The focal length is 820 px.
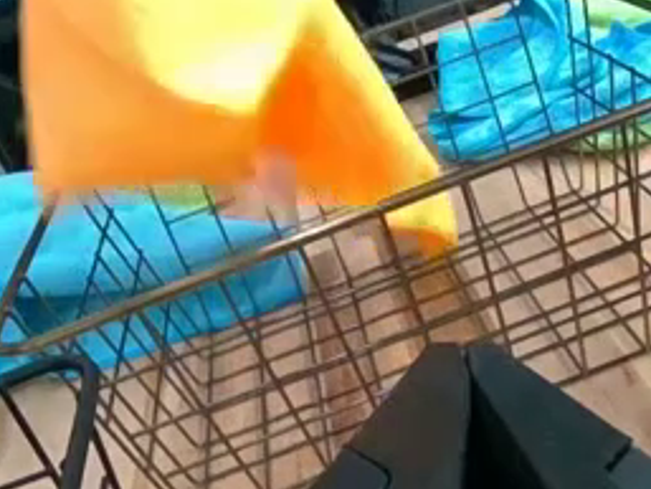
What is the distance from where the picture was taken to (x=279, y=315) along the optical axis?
0.473 m

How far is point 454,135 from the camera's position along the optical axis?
0.577 m

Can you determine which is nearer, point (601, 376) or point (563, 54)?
point (601, 376)

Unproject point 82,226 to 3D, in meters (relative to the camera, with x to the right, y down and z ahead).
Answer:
(-0.147, -0.011, 0.514)

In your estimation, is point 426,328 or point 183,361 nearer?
point 426,328

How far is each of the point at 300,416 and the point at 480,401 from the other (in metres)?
0.306

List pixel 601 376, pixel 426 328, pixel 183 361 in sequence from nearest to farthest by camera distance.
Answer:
pixel 601 376
pixel 426 328
pixel 183 361

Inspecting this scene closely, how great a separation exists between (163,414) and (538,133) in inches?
11.46

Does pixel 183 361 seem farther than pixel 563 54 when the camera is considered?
No

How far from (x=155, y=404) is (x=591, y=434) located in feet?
1.190

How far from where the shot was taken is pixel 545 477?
0.068m

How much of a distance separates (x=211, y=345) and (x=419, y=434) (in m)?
0.403

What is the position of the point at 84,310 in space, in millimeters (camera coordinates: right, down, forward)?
(-136, 37, 480)

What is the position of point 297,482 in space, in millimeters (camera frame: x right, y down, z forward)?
(-11, 100, 348)

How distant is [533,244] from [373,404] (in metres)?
0.134

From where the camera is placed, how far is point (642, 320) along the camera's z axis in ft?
1.164

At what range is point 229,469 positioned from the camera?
0.369m

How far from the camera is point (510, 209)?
1.586ft

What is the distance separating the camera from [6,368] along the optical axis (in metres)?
0.509

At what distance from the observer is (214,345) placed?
47.0cm

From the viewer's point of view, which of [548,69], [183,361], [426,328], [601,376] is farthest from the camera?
[548,69]

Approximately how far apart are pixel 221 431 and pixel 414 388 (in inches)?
12.65

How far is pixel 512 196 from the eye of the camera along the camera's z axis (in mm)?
495
